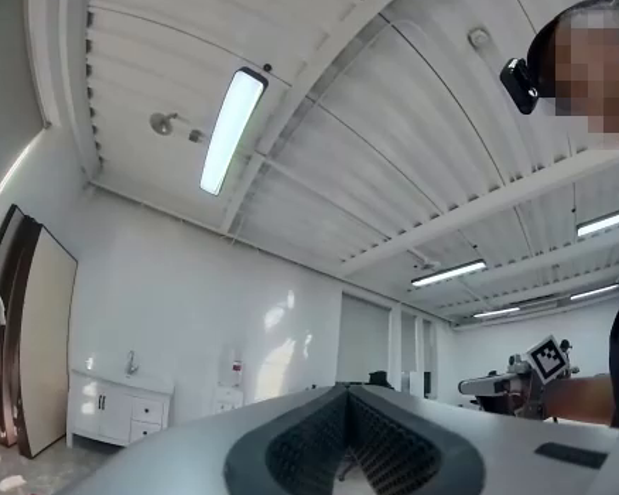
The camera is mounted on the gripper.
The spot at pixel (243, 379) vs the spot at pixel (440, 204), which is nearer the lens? spot at pixel (440, 204)
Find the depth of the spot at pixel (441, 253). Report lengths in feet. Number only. 9.4
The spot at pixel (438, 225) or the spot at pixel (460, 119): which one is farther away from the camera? spot at pixel (438, 225)
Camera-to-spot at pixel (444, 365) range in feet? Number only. 13.6
